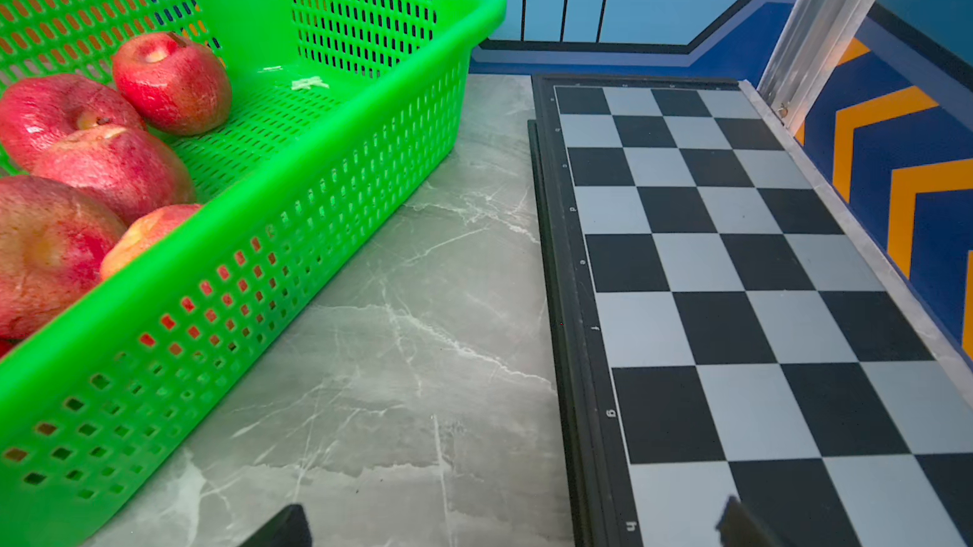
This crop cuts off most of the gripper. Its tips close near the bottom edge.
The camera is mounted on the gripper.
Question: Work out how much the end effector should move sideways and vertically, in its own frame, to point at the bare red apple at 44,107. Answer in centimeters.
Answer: Shift 25.0 cm left and 6.8 cm up.

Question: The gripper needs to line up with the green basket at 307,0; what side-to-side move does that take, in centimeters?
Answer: About 16.6 cm left.

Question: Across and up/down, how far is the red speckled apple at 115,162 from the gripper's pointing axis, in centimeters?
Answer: Go 19.2 cm left and 4.8 cm up.

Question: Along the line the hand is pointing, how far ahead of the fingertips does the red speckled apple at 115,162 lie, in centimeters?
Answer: Something like 13.8 cm.

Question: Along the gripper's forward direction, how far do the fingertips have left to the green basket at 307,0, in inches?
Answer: 12.6 in forward.

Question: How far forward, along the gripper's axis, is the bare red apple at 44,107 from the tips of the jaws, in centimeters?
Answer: The bare red apple at 44,107: 17.1 cm.

